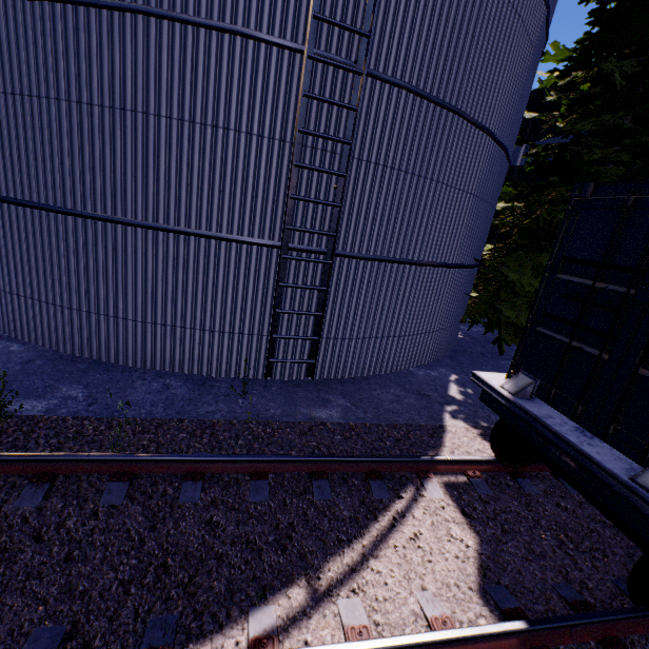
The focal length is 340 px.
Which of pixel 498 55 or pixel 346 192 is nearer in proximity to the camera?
pixel 346 192

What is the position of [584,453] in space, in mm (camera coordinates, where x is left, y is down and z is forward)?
(-2547, 1265, 3339)

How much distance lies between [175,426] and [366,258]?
4.65m

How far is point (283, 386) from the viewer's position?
6975mm

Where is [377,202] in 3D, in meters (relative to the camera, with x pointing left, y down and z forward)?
(-1.05, -2.41, 6.68)

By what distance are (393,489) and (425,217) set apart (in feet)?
18.2

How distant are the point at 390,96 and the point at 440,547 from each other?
6987 mm

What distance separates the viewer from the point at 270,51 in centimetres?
532

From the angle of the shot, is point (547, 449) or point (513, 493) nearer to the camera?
point (547, 449)

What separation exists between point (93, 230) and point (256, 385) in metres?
4.11

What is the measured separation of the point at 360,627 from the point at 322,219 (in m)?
5.76

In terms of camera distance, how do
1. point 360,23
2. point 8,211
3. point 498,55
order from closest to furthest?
point 360,23
point 8,211
point 498,55

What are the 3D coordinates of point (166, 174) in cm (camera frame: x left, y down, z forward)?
(267, -255, 569)

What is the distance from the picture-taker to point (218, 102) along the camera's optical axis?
5.42m

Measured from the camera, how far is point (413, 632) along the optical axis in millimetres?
2887

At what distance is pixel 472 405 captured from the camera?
759cm

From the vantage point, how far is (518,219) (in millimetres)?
11472

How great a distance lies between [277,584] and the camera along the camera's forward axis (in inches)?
121

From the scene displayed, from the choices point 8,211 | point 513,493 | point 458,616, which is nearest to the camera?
point 458,616

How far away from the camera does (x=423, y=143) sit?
6.75 m

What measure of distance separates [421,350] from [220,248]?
585 cm

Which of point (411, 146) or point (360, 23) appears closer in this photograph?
point (360, 23)

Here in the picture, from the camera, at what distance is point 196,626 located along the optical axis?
2666 mm
